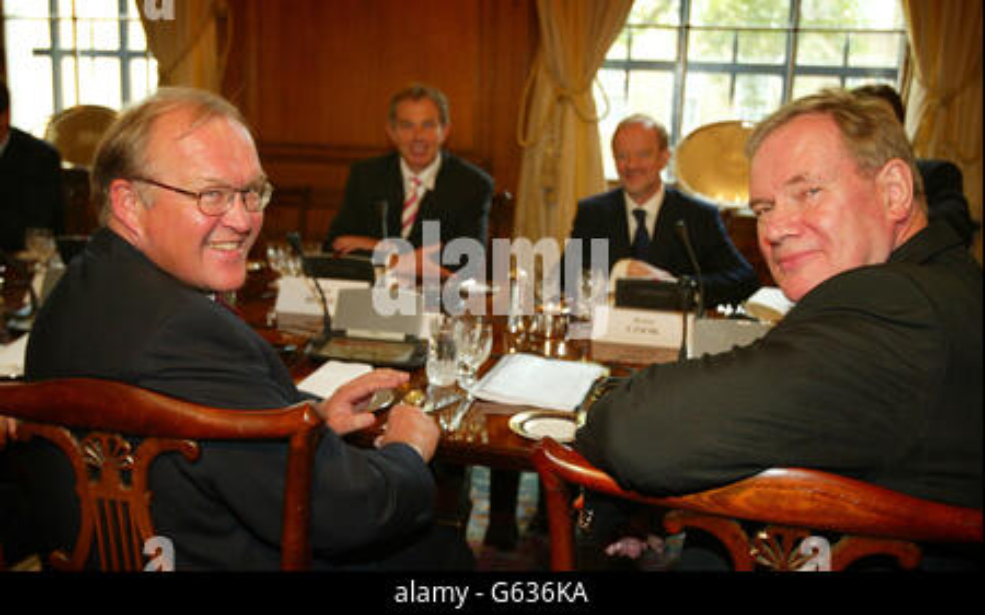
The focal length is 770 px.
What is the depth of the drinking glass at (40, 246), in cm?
282.0
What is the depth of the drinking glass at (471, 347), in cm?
171.4
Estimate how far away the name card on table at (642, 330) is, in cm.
203.7
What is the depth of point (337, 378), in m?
1.786
